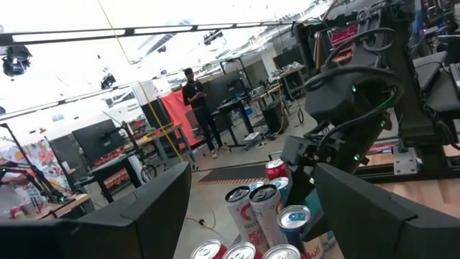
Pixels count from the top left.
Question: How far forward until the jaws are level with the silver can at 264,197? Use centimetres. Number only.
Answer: 25.1

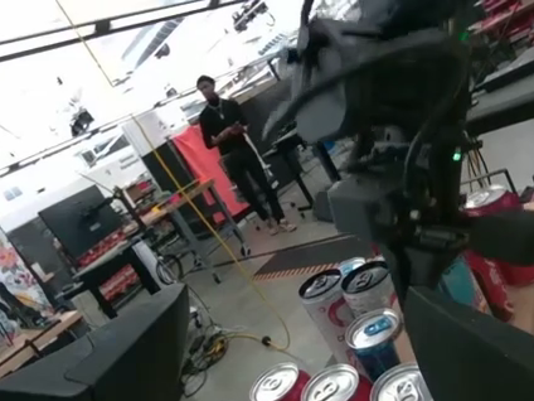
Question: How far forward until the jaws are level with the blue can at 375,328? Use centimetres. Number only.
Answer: 21.6

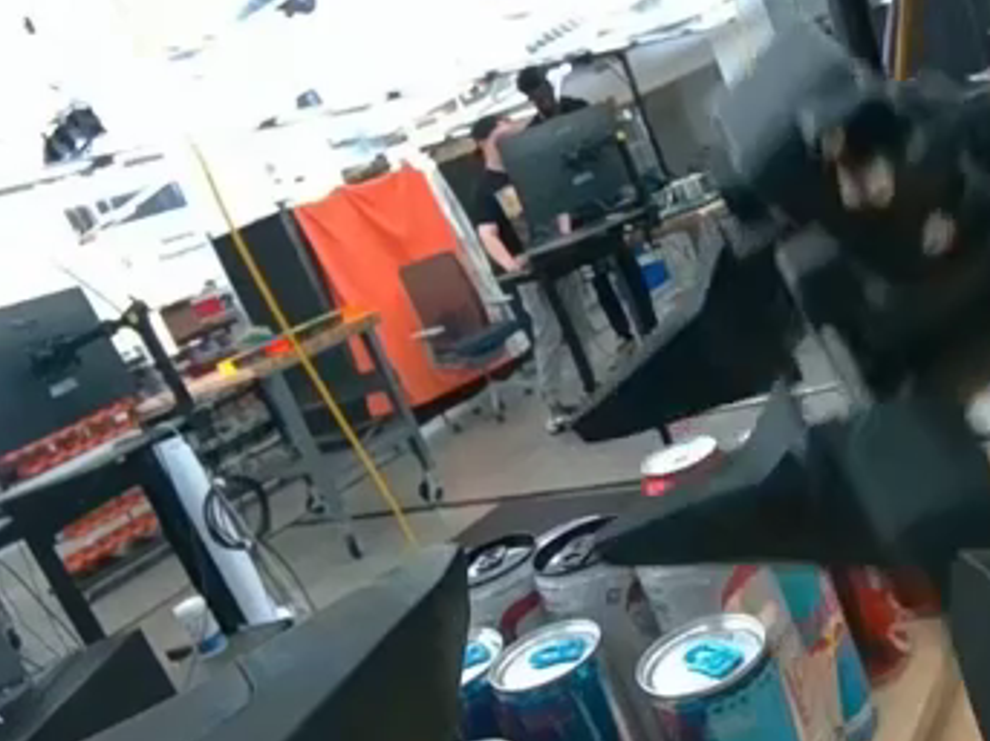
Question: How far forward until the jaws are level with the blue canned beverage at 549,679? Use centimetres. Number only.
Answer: 22.4

